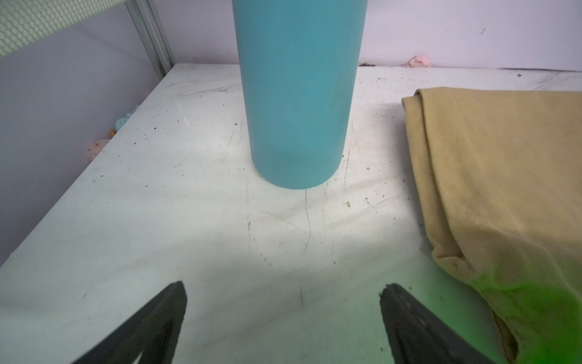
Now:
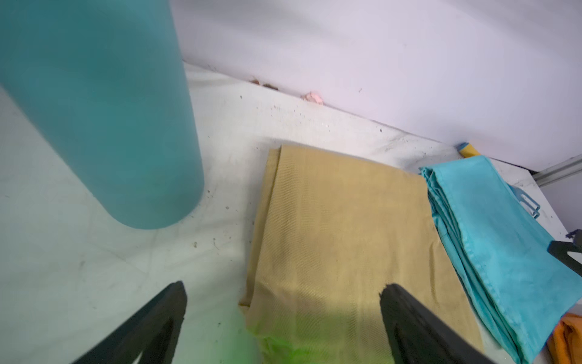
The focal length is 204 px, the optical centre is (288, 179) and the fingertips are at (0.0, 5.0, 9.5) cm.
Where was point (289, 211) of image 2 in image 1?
[459, 150]
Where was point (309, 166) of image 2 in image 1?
[462, 102]
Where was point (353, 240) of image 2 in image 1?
[568, 178]
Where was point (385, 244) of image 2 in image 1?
out of view
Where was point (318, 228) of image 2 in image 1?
[508, 166]
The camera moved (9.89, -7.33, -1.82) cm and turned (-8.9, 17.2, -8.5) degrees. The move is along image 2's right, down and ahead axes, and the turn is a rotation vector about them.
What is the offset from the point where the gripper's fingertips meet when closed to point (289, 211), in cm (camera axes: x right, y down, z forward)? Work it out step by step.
Same point in image 1: (459, 150)
Lens distortion: small
Without the rotation = (459, 150) rotated by (8.9, -17.2, 8.5) degrees = (380, 143)
Shift in x = 380 - 289 = 91 px
Pixels from centre = 380 - 288 = 92 px
Depth = (focal length * move right - pixels from centre * move ahead) / shift = (204 * 9.89 - 92 * (-1.82)) / 91 = (2017.56 - (-167.44)) / 91 = 2185 / 91 = 24.0 cm
Right of the camera ~ 0.1 cm
Down from the camera ~ 3.6 cm
From the fingertips = (right, down, depth) - fingertips = (0.1, 3.6, 24.0) - (0.0, 5.0, 9.5) = (0.1, -1.4, 14.5) cm
Between the fingers? no
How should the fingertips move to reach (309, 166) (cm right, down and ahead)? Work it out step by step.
Same point in image 1: (462, 102)
Lens distortion: small
Without the rotation = (462, 102) rotated by (8.9, -17.2, 8.5) degrees = (392, 101)
Shift in x = 392 - 309 = 83 px
Pixels from centre = 392 - 288 = 104 px
Depth = (focal length * move right - pixels from centre * move ahead) / shift = (204 * 9.89 - 104 * (-1.82)) / 83 = (2017.56 - (-189.28)) / 83 = 2206.84 / 83 = 26.6 cm
Right of the camera = (x - centre x) * depth / focal length = (309 - 288) * 26.6 / 204 = 2.7 cm
Down from the camera = (y - centre y) * depth / focal length = (166 - 179) * 26.6 / 204 = -1.7 cm
From the fingertips = (right, down, depth) - fingertips = (2.7, -1.7, 26.6) - (0.0, 5.0, 9.5) = (2.7, -6.7, 17.1) cm
Between the fingers? no
